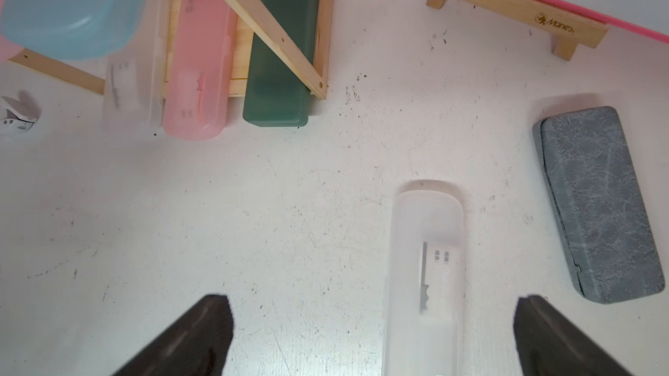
### how much further forward from the jaw tips to the grey block at 582,145
The grey block at 582,145 is 189 millimetres ahead.

### How far is the pink case at 199,81 from the end effector fingertips?
About 369 millimetres.

### how much do we shift the wrist sideways to center the fingers on the grey block at 582,145
About 191 millimetres right.

